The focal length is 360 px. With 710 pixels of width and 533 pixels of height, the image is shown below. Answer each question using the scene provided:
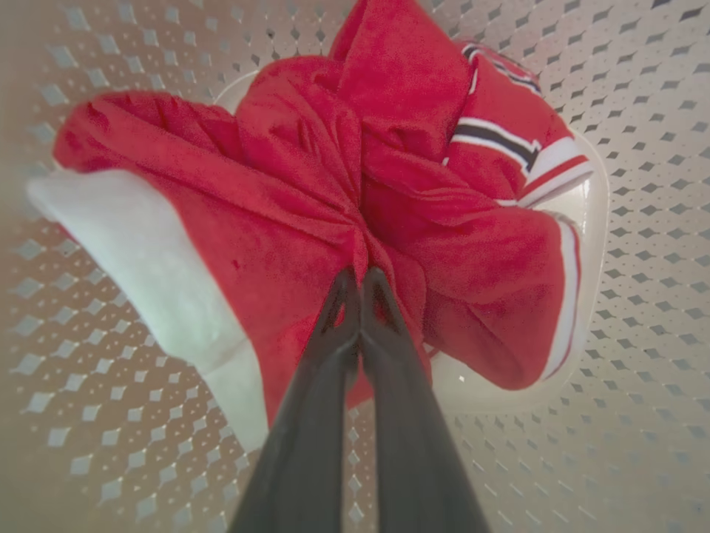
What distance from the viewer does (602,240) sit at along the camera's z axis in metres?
0.226

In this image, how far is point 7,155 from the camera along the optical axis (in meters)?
0.116

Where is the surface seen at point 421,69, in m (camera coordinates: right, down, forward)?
(0.027, -0.082, 0.148)

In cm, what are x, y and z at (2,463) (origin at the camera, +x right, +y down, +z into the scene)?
(-10.4, 5.8, 10.6)

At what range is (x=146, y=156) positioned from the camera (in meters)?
0.126

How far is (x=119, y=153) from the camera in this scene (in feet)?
0.409

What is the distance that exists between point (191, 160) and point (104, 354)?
0.296 feet

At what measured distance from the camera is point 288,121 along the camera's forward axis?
0.134 m

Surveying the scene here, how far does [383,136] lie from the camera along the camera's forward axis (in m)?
0.149

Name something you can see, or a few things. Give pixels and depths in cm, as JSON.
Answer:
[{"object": "clothes", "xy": [476, 251], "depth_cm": 14.4}]

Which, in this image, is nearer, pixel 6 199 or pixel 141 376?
pixel 6 199

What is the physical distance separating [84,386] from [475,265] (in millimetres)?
159

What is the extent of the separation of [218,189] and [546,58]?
164 millimetres

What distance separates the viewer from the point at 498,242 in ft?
0.461

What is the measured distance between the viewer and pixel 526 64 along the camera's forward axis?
17.6 centimetres

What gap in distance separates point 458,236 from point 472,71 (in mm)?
75

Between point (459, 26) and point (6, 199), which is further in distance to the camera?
point (459, 26)
